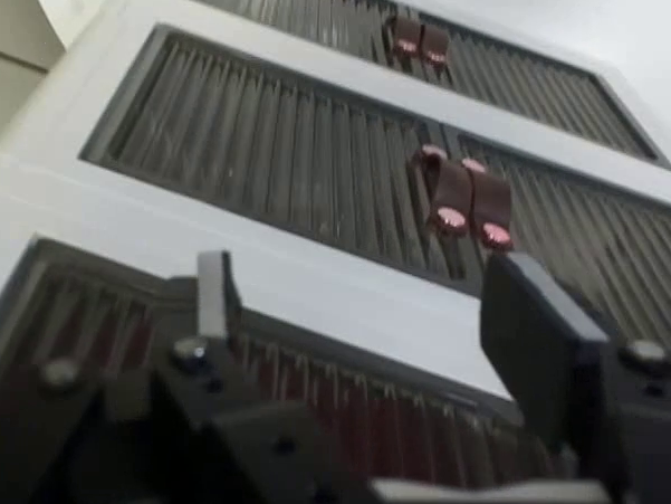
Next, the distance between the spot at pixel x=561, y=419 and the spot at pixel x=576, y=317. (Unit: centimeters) 1.8cm
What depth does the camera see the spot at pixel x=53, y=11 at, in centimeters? 81.9cm
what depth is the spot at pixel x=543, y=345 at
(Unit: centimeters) 15.5cm
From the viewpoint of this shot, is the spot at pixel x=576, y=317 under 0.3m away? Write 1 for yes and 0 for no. 1
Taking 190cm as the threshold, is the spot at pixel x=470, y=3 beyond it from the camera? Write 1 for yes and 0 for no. 0
